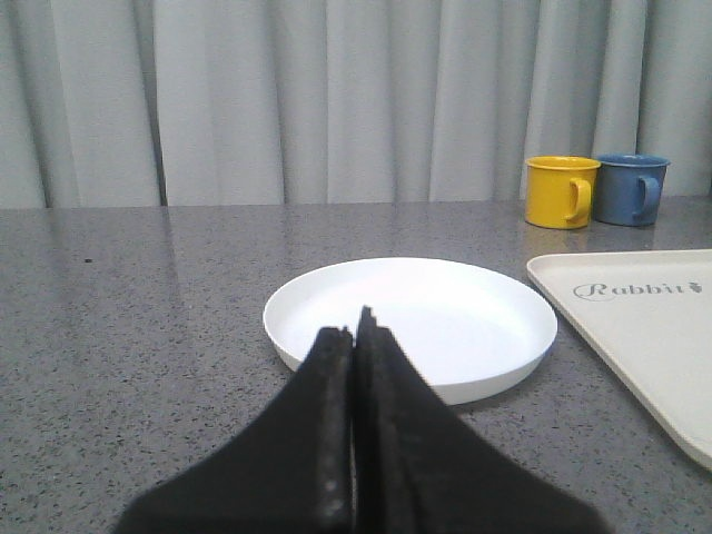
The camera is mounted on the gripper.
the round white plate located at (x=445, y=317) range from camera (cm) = 38.6
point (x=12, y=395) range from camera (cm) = 30.2
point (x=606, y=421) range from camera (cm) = 27.0
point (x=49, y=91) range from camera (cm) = 66.9
